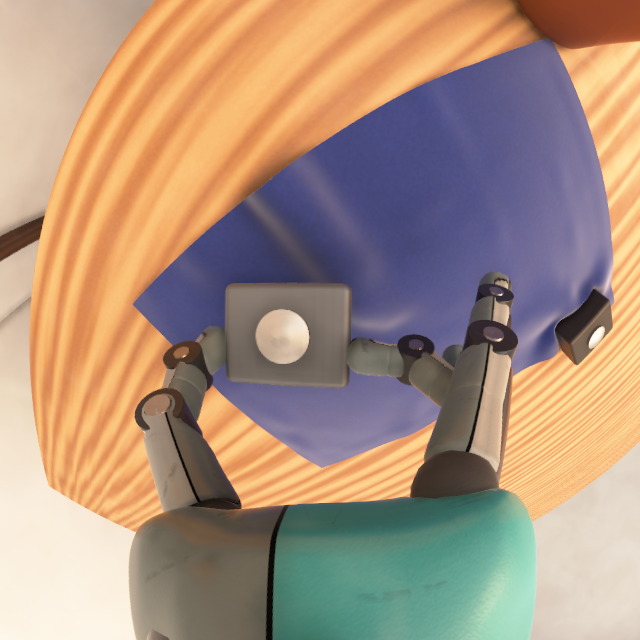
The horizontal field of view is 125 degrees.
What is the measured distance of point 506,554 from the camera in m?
0.023

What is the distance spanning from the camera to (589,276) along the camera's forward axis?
6.07 inches

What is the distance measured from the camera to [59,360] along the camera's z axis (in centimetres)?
18.0

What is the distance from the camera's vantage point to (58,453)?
27.3 cm

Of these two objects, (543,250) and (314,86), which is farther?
(543,250)

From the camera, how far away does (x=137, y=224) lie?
131 mm

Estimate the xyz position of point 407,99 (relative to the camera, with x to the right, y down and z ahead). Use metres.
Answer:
(0.040, -0.102, 0.104)

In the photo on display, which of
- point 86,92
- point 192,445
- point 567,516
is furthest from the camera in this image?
point 567,516

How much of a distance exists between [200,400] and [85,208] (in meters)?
0.135

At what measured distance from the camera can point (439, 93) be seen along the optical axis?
0.101m

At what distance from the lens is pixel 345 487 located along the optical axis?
0.283m

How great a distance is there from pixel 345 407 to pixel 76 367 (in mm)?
226

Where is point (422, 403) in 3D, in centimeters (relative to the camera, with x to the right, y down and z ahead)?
(7.9, 6.4, 20.9)

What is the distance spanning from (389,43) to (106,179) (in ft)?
0.520

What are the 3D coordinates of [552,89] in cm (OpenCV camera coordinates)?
(13.2, -13.1, 9.1)

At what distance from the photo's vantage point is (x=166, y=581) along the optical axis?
24mm

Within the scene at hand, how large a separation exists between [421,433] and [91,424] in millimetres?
327

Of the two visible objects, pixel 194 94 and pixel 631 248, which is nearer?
pixel 194 94

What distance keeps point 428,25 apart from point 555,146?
0.098 m

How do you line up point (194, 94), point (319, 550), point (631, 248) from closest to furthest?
point (319, 550), point (194, 94), point (631, 248)

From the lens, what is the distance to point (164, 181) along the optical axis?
0.398 ft

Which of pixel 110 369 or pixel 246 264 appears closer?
pixel 246 264

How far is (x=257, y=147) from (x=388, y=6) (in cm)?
9.9
